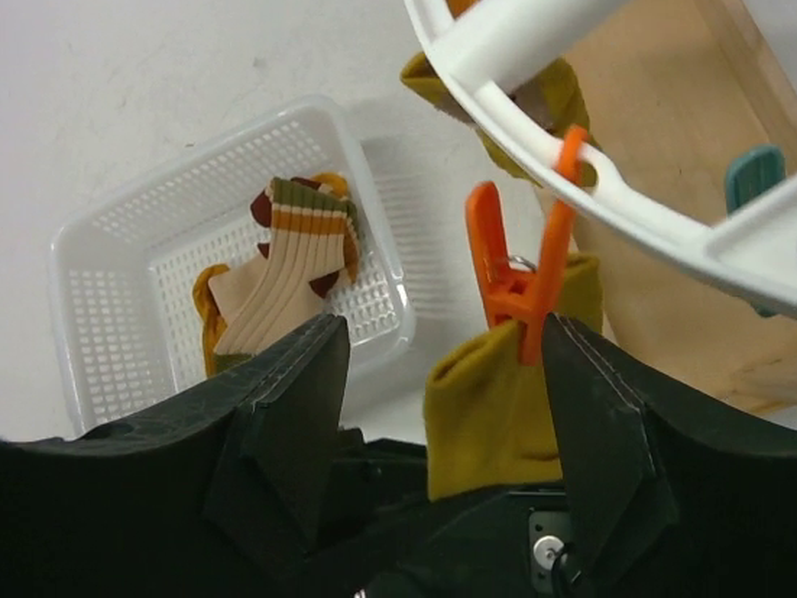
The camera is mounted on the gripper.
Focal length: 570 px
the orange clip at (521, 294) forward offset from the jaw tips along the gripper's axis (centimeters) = 1.3
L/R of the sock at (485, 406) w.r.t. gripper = right
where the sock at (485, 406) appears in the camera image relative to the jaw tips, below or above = below
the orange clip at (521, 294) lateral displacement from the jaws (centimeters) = right 2.5
